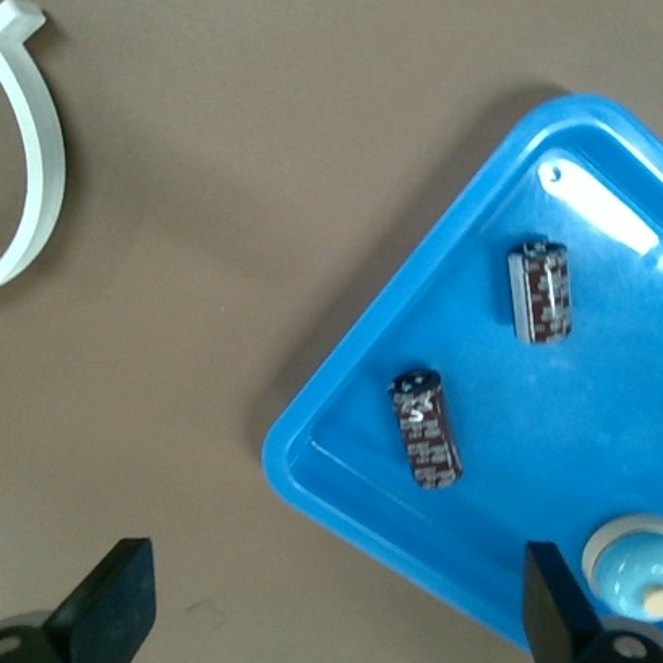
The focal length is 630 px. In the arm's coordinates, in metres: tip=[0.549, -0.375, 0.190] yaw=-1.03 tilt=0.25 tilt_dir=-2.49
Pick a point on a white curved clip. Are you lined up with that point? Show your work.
White curved clip: pixel (46, 185)
Where the gripper would land: (347, 355)
Gap right in the picture: about -0.140 m
Gap up in the picture: about 0.087 m
Picture right, in the arm's axes = (cos(yaw), sin(yaw)) = (cos(-1.03), sin(-1.03)) = (0.515, -0.857)
Picture up, in the arm's axes = (-sin(yaw), cos(yaw)) = (0.857, 0.515)
Move = gap right * picture right + gap up * picture up = -0.140 * (0.515, -0.857) + 0.087 * (0.857, 0.515) = (0.002, 0.165) m
New position = tip + move = (0.549, -0.375) + (0.002, 0.165) = (0.551, -0.210) m
Distance to move = sqrt(0.002^2 + 0.165^2) = 0.165 m
Lined up (within 0.02 m)? 0.165 >= 0.02, so no
